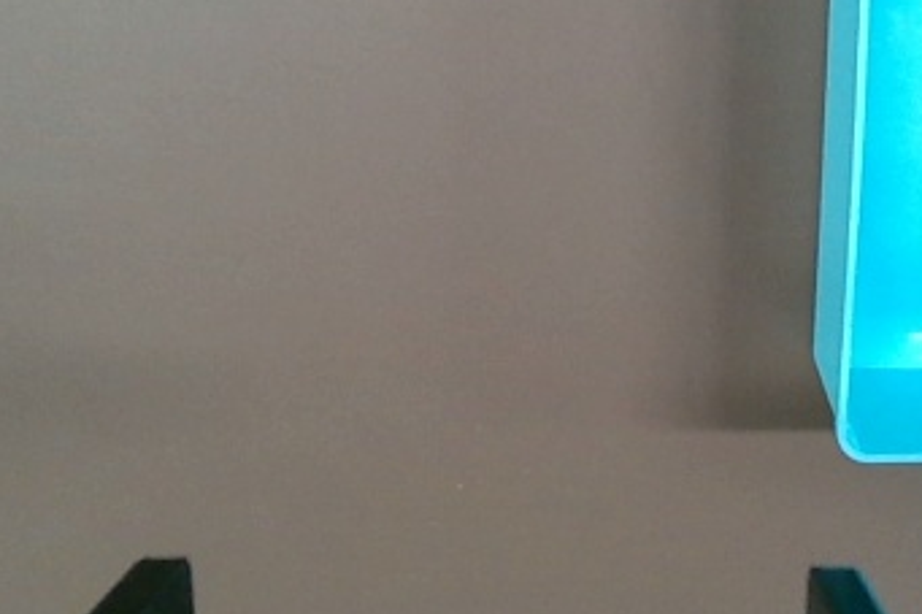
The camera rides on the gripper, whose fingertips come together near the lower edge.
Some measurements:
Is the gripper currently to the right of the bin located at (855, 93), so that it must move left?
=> No
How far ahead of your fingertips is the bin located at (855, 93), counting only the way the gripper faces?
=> 30.2 centimetres
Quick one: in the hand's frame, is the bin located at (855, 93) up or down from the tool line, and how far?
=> Up: 7.5 centimetres
